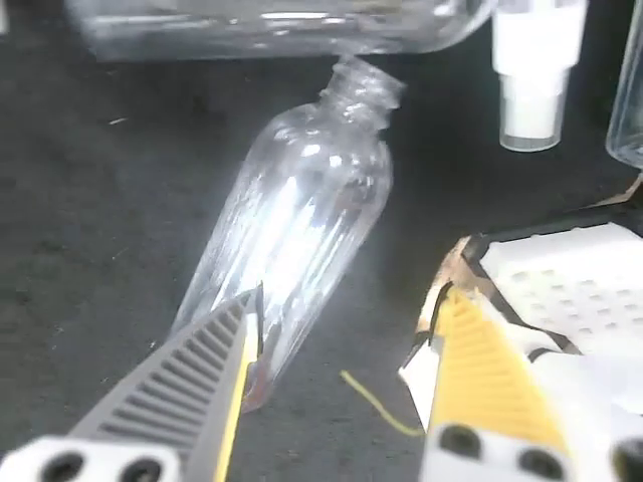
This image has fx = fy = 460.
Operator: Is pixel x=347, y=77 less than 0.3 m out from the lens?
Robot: Yes
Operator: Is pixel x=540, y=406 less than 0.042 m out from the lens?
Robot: No
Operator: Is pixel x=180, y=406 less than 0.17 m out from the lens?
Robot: Yes
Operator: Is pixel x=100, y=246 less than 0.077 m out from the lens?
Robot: No
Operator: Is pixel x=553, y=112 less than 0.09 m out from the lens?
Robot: No
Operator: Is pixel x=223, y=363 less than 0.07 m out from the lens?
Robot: No
